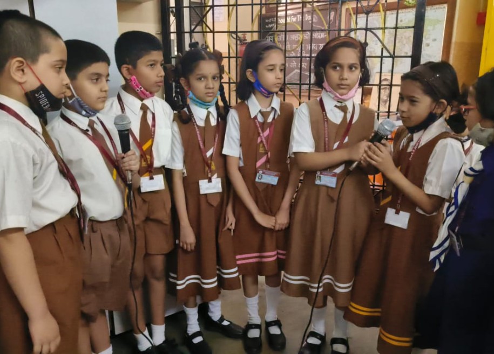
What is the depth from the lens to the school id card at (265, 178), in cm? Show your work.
Edge pixels: (256, 175), (278, 179)
Physical span parallel to the image plane ≈ 11.6 cm
Span in pixels = √((278 − 256)² + (179 − 175)²) = 22 px
Focal length ≈ 380 px
Depth = focal length × physical span / span in pixels = 380 × 11.6 / 22 = 200.4 cm
